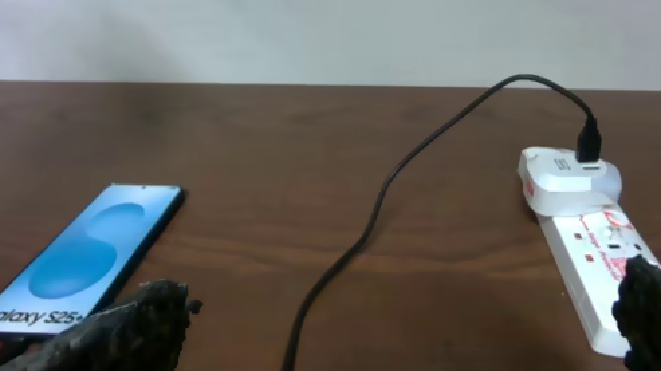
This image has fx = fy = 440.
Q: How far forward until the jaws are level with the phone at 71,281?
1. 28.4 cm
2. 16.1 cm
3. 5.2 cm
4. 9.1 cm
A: 2. 16.1 cm
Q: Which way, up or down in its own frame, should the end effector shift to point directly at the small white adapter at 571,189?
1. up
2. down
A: 2. down
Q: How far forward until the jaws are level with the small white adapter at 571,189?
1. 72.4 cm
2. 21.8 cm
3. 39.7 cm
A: 2. 21.8 cm
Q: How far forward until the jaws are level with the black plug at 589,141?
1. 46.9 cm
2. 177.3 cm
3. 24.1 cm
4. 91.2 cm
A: 3. 24.1 cm
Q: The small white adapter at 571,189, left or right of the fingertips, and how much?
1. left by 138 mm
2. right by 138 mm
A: 2. right by 138 mm
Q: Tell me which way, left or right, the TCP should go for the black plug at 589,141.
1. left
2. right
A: 2. right
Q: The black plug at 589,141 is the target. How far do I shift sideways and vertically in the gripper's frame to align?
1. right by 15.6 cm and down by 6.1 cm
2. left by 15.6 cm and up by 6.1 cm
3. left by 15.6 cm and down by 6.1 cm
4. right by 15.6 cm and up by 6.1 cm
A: 1. right by 15.6 cm and down by 6.1 cm
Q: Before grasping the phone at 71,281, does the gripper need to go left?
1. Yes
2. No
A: 1. Yes
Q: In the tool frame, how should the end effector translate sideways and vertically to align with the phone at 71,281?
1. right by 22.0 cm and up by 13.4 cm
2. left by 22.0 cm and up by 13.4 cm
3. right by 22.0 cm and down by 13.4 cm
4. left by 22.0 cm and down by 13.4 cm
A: 4. left by 22.0 cm and down by 13.4 cm
